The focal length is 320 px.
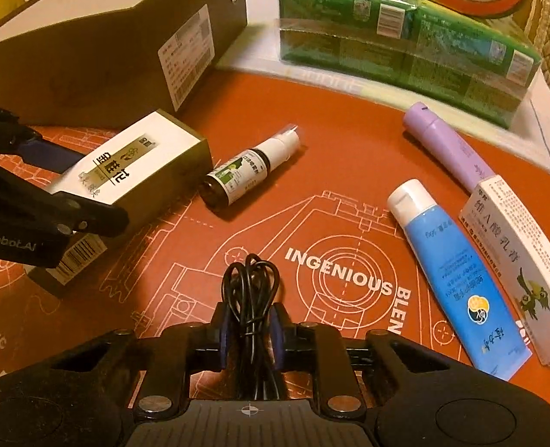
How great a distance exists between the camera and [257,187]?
0.224m

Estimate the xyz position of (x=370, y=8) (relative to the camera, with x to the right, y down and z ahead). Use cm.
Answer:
(9.1, -19.6, 23.9)

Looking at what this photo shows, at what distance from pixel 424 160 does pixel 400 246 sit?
0.091 meters

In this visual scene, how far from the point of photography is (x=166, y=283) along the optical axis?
18.2cm

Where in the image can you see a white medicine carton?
[526,275]

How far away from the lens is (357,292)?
0.179m

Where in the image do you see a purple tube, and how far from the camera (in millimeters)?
(448, 147), 224 millimeters

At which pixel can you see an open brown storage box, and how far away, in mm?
(99, 60), 202 mm

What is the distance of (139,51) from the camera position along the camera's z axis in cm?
19.3

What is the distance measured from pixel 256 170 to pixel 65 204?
0.120 m

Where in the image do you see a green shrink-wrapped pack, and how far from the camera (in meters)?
(400, 38), 0.250 meters

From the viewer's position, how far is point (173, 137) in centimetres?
20.2

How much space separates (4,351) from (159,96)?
22.6 cm

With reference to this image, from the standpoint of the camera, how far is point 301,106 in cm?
28.0

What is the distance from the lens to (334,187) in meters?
0.225

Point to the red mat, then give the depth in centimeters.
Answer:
(336,211), 21.3 centimeters

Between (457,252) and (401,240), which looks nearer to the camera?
(457,252)

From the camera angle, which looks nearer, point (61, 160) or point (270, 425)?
point (270, 425)

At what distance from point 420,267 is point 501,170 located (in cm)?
14.8

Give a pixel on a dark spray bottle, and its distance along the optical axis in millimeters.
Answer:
(245, 170), 204 millimeters

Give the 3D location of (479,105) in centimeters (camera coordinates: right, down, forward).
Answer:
(21.0, -12.0, 26.5)

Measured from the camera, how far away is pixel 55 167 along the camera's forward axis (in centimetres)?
18.2

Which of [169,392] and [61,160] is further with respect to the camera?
[61,160]
